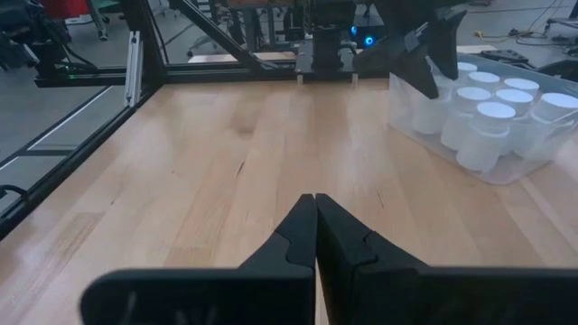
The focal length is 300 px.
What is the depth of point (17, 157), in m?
1.787
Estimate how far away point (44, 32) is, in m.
0.587
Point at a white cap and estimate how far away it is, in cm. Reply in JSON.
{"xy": [517, 98], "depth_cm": 32.8}
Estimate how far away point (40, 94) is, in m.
2.598
